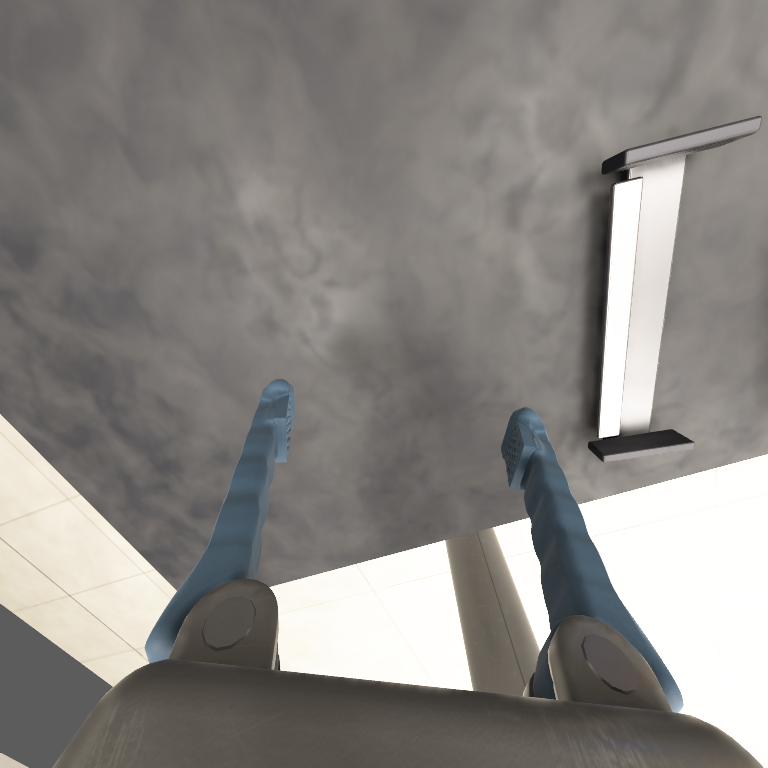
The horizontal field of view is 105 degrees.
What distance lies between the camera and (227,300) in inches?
9.09

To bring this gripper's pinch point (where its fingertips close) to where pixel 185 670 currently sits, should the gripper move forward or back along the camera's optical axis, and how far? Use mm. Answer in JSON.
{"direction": "back", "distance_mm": 131}

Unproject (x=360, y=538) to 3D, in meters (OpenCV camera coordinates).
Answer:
(-0.026, 0.172, 0.323)

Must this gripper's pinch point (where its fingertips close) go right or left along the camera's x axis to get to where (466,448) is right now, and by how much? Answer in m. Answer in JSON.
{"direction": "right", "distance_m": 0.068}

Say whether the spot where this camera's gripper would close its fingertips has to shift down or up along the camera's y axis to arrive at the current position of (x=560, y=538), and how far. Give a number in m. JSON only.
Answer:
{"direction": "down", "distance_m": 0.029}

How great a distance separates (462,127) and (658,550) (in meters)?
2.170

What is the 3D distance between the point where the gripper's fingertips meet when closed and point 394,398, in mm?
83

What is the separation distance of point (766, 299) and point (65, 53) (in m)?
0.503

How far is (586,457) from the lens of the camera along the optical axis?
275mm

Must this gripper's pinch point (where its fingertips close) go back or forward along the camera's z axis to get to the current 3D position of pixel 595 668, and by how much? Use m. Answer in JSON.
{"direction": "back", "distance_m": 0.119}

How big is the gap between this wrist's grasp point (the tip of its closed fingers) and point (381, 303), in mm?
99

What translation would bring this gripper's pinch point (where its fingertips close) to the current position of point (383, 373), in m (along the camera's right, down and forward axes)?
(-0.010, -0.029, 0.074)

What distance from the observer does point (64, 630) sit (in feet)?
6.402

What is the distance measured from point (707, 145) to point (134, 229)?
36.9cm

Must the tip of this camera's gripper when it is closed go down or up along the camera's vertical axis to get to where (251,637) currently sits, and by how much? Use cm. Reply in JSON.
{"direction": "down", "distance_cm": 2.9}

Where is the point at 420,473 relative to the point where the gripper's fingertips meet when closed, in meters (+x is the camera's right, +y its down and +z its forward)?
(0.026, 0.069, 0.112)

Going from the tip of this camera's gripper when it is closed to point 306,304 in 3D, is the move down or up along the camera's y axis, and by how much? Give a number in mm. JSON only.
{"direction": "up", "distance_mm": 82}

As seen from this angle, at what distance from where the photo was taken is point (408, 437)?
0.895 ft

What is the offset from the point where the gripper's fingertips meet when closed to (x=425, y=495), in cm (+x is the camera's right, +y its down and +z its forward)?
(3.3, 9.5, 12.2)

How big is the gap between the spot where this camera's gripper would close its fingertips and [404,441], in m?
0.105
